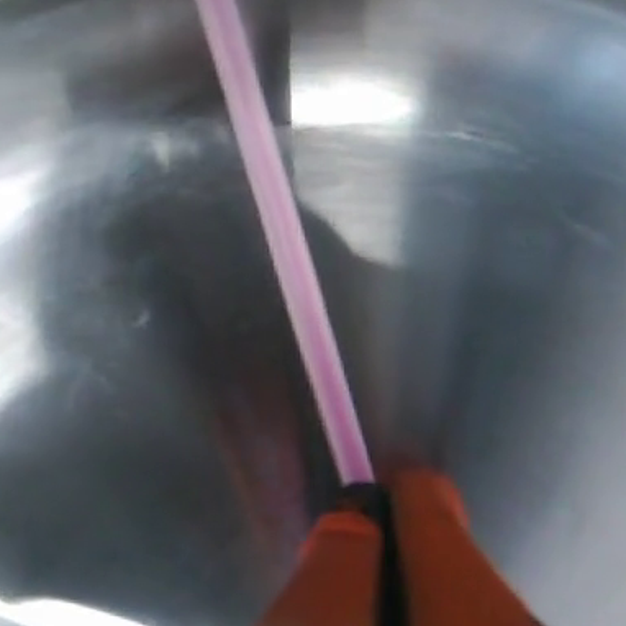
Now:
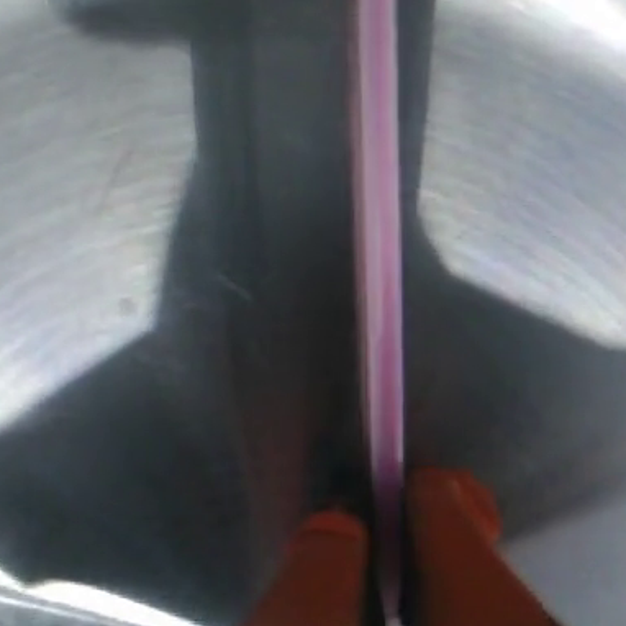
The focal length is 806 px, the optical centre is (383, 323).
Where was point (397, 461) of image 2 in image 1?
moved
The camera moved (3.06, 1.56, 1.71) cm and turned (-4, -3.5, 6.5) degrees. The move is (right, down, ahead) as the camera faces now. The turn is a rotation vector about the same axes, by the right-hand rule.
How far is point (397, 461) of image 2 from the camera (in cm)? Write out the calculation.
In image 1: it moved, so can't triangulate
Depth by eye ≈ 10.8 cm
